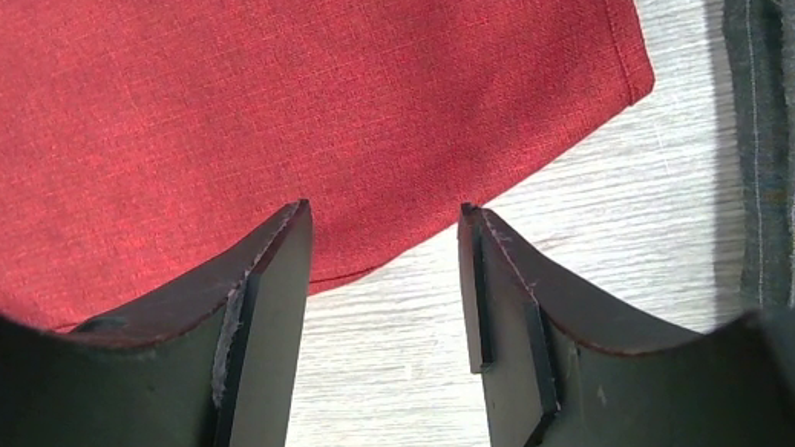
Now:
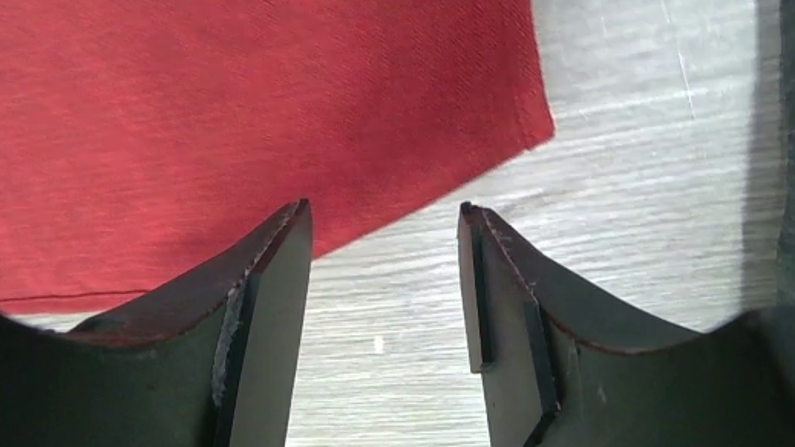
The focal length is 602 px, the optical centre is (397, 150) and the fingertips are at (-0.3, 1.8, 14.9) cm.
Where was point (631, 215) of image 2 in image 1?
[622, 256]
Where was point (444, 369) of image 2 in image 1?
[465, 392]
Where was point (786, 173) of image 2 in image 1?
[744, 221]
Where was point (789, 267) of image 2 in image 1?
[749, 297]
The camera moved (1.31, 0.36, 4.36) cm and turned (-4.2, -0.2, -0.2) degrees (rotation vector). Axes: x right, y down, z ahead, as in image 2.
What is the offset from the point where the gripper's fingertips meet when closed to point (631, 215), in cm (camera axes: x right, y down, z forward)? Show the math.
Match in image 1: (622, 256)
Lens distortion: small
With the camera's turn undone = (622, 256) rotated by (4.2, 0.2, 0.2) degrees = (622, 212)
Parallax in x = 622 − 631 = -9 px, too small to triangulate
Depth by eye ≈ 20.0 cm
Right of the camera = (x − centre x) × depth / focal length = (631 − 397) × 20.0 / 602 = 7.8 cm
Down from the camera = (y − centre y) × depth / focal length = (215 − 150) × 20.0 / 602 = 2.2 cm
Offset = (right, down, depth) − fingertips = (7.8, 2.2, 20.0) − (-0.3, 1.8, 14.9) = (8.1, 0.4, 5.1) cm
Between the fingers? no
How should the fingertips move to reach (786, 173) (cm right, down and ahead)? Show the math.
Match in image 1: (744, 221)
Lens distortion: small
With the camera's turn undone = (744, 221) rotated by (4.2, 0.2, 0.2) degrees = (745, 178)
Parallax in x = 745 − 786 = -41 px
Pixels from centre = 745 − 397 = 348 px
Depth = (focal length × move right − pixels from centre × move ahead) / parallax = (602 × 1.31 − 348 × 4.36) / (-41) = (788.62 − 1517.28) / (-41) = -728.66 / (-41) = 17.8 cm
Right of the camera ≈ 11.7 cm
Down from the camera ≈ 0.7 cm
Offset = (right, down, depth) − fingertips = (11.7, 0.7, 17.8) − (-0.3, 1.8, 14.9) = (12.0, -1.1, 2.9) cm
Between the fingers? no
